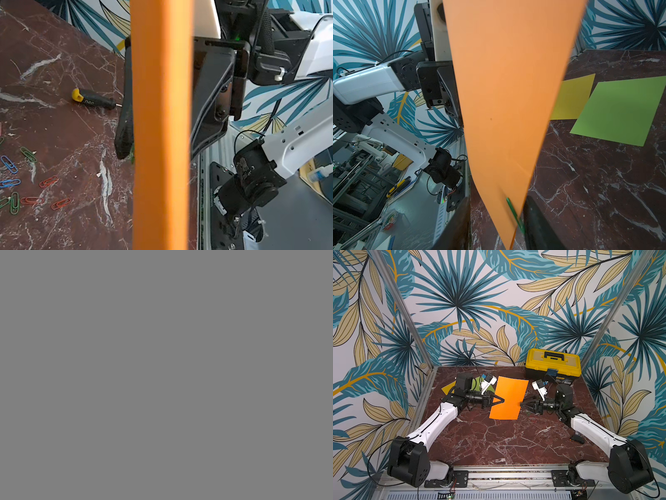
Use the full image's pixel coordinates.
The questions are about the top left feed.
How far is the surface at (24, 52) from where the picture was taken, in mm?
541
How far is the screwdriver seen at (93, 98) from where the picture was taken, in mm?
540
How far is the surface at (308, 227) from where the picture was taken, in mm?
721
How far is the surface at (38, 92) from where the picture was taken, in mm?
500
How far is the surface at (241, 102) from where the picture was taken, in mm?
241
How far is the surface at (277, 115) from where the picture was taken, in mm?
830
Give me the direct distance from the surface at (24, 52) to the screwdriver seen at (93, 98). Answer in mm.
155
